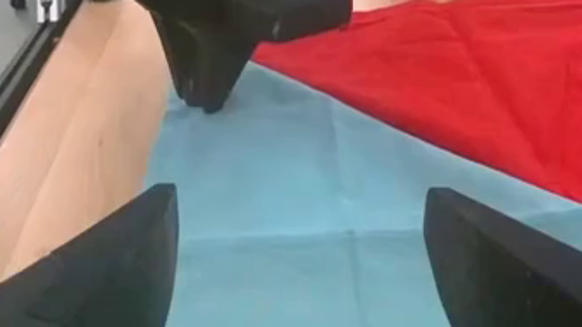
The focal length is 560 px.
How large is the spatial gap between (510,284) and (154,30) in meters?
0.428

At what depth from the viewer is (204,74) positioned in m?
0.327

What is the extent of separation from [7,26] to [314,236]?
262.9 cm

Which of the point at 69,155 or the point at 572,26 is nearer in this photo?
the point at 69,155

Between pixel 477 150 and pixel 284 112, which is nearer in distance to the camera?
pixel 477 150

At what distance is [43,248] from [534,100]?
0.292 m

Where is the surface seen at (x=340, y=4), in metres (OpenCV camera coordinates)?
(0.023, -0.076, 0.262)

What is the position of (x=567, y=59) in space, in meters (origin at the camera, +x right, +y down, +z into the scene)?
(0.179, -0.068, 0.370)

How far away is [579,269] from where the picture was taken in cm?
7.5

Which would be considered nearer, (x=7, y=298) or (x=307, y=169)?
(x=7, y=298)

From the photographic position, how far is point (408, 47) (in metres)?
0.394

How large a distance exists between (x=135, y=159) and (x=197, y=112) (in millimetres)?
52

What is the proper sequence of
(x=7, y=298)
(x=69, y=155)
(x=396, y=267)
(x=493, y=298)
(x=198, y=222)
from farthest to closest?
(x=69, y=155)
(x=198, y=222)
(x=396, y=267)
(x=493, y=298)
(x=7, y=298)

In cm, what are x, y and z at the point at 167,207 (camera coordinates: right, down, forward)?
(-2.1, 0.7, 9.3)

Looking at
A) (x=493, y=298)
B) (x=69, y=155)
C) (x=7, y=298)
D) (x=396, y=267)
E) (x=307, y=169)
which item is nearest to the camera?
(x=7, y=298)

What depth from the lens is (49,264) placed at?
0.070m

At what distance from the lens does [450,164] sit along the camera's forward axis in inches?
11.95

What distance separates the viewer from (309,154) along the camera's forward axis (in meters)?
0.324

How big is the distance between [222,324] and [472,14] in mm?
299

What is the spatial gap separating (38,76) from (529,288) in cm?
42.6

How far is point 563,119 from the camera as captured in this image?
326 mm

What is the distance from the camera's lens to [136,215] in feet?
0.287

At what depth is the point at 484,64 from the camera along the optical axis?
1.213 ft
